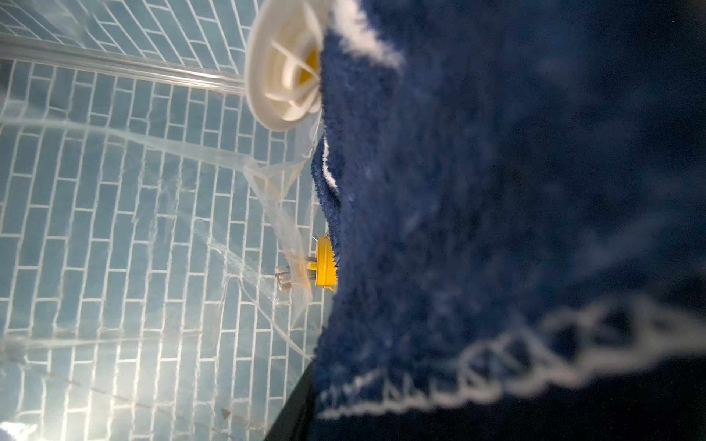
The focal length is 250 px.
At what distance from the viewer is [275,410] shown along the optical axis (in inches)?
23.75

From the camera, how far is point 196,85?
0.619 meters

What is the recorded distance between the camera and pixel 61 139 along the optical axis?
556mm

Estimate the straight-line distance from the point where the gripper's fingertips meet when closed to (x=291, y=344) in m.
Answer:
0.598

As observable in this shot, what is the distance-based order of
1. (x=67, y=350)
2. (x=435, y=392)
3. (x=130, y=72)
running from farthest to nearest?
(x=130, y=72) > (x=67, y=350) > (x=435, y=392)

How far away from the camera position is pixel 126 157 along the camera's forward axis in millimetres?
580

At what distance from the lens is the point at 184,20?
18.77 inches

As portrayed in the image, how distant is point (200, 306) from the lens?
0.586 meters

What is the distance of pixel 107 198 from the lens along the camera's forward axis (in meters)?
0.565

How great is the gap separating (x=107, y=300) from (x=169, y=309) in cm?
12.4

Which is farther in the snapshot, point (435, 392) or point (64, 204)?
point (64, 204)

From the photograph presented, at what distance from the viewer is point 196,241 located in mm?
597

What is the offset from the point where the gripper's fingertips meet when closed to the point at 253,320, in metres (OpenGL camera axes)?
(-0.249, -0.166, -0.513)

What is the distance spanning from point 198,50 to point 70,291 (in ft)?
1.852

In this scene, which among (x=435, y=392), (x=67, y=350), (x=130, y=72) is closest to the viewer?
(x=435, y=392)

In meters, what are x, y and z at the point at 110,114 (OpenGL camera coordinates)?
(-0.573, 0.246, -0.581)

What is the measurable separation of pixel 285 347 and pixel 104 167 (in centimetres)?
57.6

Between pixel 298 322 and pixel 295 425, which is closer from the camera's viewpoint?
pixel 295 425

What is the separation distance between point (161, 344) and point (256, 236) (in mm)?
302

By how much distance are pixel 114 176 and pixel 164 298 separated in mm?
288

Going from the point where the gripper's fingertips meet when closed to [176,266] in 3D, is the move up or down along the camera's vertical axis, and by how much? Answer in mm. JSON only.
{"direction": "down", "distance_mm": 37}

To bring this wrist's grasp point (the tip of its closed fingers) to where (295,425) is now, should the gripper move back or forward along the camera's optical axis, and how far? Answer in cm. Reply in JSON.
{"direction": "back", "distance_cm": 3.1}

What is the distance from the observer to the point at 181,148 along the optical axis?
60.7 cm

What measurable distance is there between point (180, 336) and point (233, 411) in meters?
0.206

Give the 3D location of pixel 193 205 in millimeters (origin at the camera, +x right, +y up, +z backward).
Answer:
(-393, 48, -602)

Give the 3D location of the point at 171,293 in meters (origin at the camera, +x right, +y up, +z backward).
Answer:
(-0.427, -0.145, -0.575)

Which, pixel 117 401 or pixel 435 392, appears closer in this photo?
pixel 435 392
